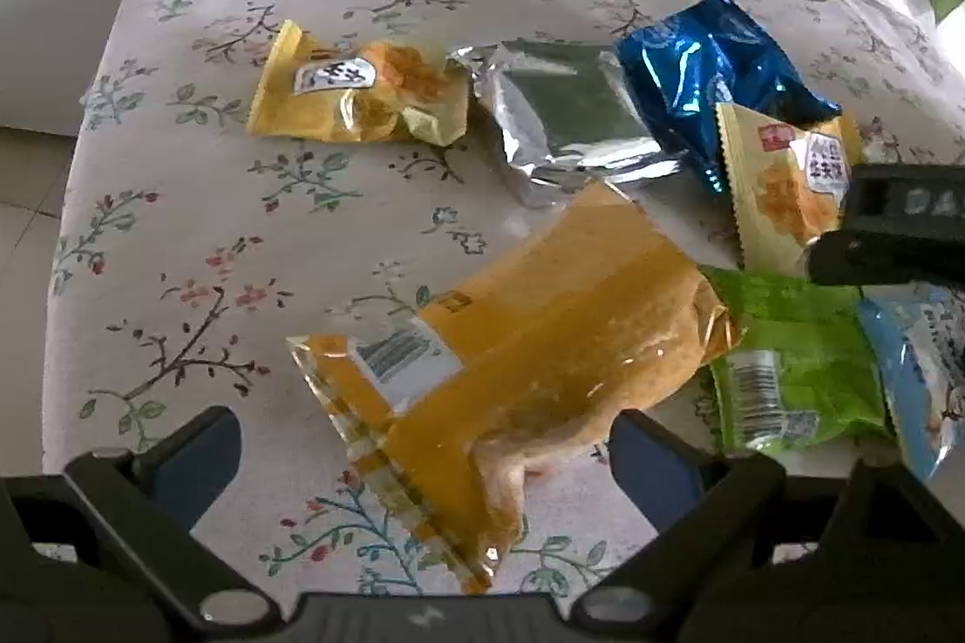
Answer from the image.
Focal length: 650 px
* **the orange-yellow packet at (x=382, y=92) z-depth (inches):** 9.0
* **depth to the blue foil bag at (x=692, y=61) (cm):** 22.4
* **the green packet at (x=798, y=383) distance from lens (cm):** 18.1
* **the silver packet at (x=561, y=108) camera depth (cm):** 21.8
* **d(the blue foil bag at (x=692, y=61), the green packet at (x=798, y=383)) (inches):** 4.9
